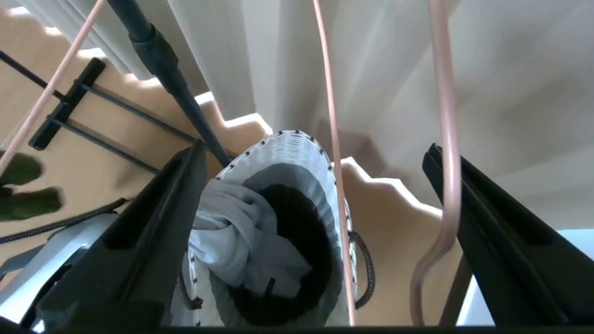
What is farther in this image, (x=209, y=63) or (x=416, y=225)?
(x=416, y=225)

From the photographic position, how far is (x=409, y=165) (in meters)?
0.88

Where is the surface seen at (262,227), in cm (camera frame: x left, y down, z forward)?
(9.9, 18.0, 90.1)

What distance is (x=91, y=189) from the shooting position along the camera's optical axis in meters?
1.01

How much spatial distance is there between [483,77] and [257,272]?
0.78m

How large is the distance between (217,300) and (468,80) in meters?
0.66

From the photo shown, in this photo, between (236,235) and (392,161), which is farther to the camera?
(392,161)

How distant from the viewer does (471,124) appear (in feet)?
1.90

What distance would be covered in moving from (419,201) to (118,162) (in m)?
1.06

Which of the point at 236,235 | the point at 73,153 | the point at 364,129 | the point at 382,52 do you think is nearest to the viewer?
the point at 382,52

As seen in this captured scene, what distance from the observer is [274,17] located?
1.679ft

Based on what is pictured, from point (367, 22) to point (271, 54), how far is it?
239 millimetres

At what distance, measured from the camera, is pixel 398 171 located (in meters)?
0.95

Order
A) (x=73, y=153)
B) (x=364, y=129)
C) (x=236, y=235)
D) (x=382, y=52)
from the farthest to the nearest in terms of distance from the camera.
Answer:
(x=73, y=153)
(x=364, y=129)
(x=236, y=235)
(x=382, y=52)

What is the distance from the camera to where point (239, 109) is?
3.398 feet

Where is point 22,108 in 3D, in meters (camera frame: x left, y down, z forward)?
(0.966, -0.210, 1.056)

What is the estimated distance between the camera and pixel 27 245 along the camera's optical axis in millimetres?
978

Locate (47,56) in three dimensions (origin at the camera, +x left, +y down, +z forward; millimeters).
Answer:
(912, -410, 1098)

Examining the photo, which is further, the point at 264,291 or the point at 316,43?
the point at 264,291

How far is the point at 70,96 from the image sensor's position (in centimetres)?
106.0

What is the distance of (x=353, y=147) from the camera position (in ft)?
3.01

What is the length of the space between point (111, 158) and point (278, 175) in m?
0.62

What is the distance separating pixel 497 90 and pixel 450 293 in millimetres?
790
